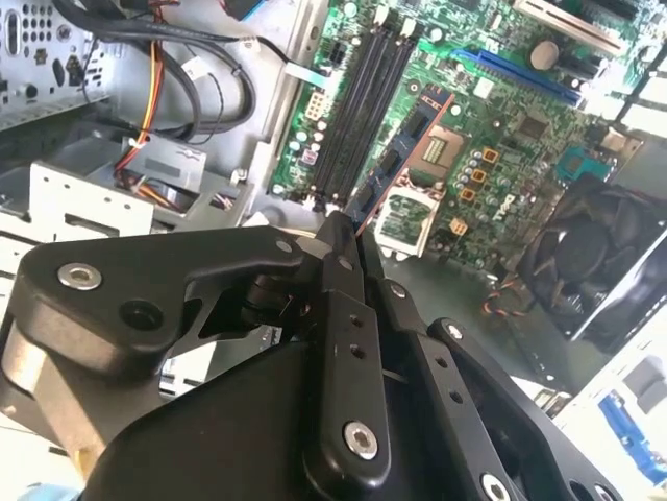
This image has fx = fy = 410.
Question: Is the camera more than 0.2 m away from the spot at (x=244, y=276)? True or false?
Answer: false

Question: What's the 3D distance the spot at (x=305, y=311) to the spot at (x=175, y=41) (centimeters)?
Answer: 26.6 cm

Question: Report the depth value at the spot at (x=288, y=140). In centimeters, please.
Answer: 33.9 cm

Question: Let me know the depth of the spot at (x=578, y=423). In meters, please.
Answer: 0.275 m

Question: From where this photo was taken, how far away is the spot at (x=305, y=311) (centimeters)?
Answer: 10.5 cm

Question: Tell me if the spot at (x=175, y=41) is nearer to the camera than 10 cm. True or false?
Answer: false

